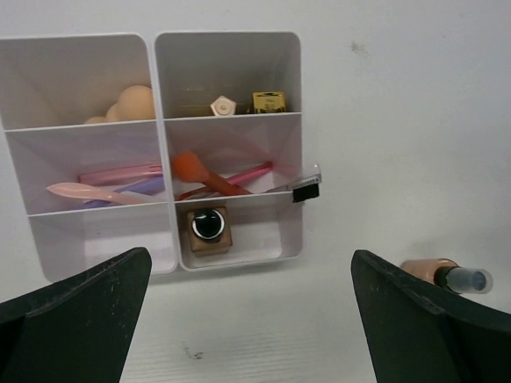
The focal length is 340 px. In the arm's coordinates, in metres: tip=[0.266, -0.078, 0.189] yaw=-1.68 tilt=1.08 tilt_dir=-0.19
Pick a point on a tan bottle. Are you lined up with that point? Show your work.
Tan bottle: pixel (443, 272)
Spot straight below the gripper: (232, 270)
Offset right in the image ≈ 0.170 m
Offset up in the image ≈ -0.003 m
Image right, in the arm's axes = (cos(yaw), sin(yaw)) = (cos(-1.68), sin(-1.68)) = (-0.109, -0.994)
Image up, in the arm's axes = (-sin(yaw), cos(yaw)) = (0.994, -0.109)
Move = offset right · image right + offset up · image up = 0.170 · (-0.109, -0.994) + (-0.003) · (0.994, -0.109) = (-0.022, -0.169) m
Goal = tip + move = (0.266, -0.078) + (-0.022, -0.169) = (0.244, -0.247) m
Length of the move = √((-0.022)² + (-0.169)²) = 0.170 m
Lined up (within 0.02 m)? 0.170 ≥ 0.02, so no
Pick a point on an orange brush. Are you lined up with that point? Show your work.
Orange brush: pixel (188, 167)
Spot straight below the gripper: (232, 270)
Offset right in the image ≈ -0.036 m
Offset up in the image ≈ 0.065 m
Image right, in the arm's axes = (cos(yaw), sin(yaw)) = (cos(-1.68), sin(-1.68)) = (-0.109, -0.994)
Image up, in the arm's axes = (-sin(yaw), cos(yaw)) = (0.994, -0.109)
Move = offset right · image right + offset up · image up = -0.036 · (-0.109, -0.994) + 0.065 · (0.994, -0.109) = (0.069, 0.029) m
Goal = tip + move = (0.266, -0.078) + (0.069, 0.029) = (0.335, -0.049) m
Length of the move = √(0.069² + 0.029²) = 0.075 m
Lined up (within 0.02 m)? 0.075 ≥ 0.02, so no
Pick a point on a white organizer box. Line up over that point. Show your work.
White organizer box: pixel (51, 83)
Spot straight below the gripper: (232, 270)
Offset right in the image ≈ -0.135 m
Offset up in the image ≈ 0.126 m
Image right, in the arm's axes = (cos(yaw), sin(yaw)) = (cos(-1.68), sin(-1.68)) = (-0.109, -0.994)
Image up, in the arm's axes = (-sin(yaw), cos(yaw)) = (0.994, -0.109)
Move = offset right · image right + offset up · image up = -0.135 · (-0.109, -0.994) + 0.126 · (0.994, -0.109) = (0.140, 0.120) m
Goal = tip + move = (0.266, -0.078) + (0.140, 0.120) = (0.406, 0.042) m
Length of the move = √(0.140² + 0.120²) = 0.184 m
Lined up to begin with (within 0.02 m)? 0.184 ≥ 0.02, so no
